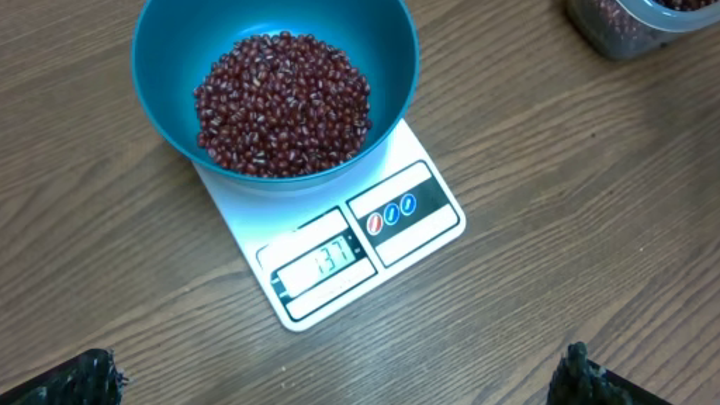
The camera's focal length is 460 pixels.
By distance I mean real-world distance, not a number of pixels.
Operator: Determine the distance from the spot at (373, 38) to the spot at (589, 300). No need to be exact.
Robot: Approximately 10 inches
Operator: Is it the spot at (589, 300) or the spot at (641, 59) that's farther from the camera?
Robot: The spot at (641, 59)
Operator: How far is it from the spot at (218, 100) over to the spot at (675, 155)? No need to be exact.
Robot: Approximately 15 inches
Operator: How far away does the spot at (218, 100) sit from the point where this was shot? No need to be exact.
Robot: Approximately 12 inches
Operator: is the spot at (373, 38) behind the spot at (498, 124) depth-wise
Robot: No
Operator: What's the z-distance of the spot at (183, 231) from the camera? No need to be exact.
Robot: Approximately 13 inches
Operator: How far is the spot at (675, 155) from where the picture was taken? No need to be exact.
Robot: Approximately 15 inches
